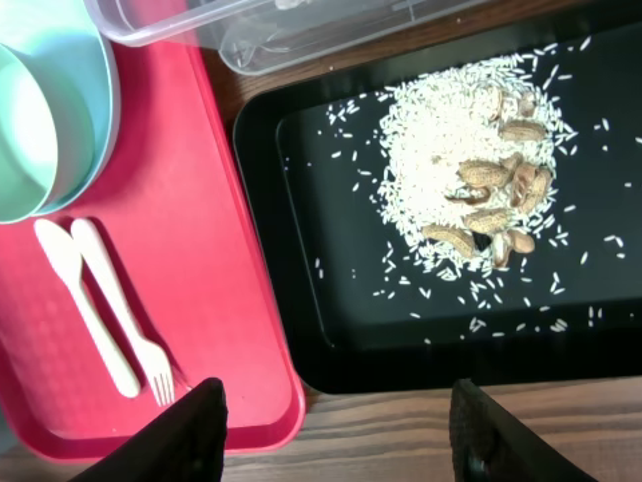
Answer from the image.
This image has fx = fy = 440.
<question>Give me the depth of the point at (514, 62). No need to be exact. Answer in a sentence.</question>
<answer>From where the picture was taken, the point at (514, 62) is about 23 cm away.</answer>
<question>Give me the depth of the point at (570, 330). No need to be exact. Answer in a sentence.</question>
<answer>From where the picture was taken, the point at (570, 330) is about 26 cm away.</answer>
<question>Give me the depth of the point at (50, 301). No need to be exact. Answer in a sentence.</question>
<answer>From where the picture was taken, the point at (50, 301) is about 37 cm away.</answer>
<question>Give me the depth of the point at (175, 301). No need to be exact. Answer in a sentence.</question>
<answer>From where the picture was taken, the point at (175, 301) is about 33 cm away.</answer>
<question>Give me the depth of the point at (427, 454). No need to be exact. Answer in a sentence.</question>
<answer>From where the picture was taken, the point at (427, 454) is about 30 cm away.</answer>
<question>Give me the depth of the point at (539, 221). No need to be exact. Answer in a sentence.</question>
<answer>From where the picture was taken, the point at (539, 221) is about 25 cm away.</answer>
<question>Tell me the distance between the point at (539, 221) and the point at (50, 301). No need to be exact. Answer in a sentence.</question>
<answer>The direct distance between the point at (539, 221) and the point at (50, 301) works out to 38 cm.</answer>
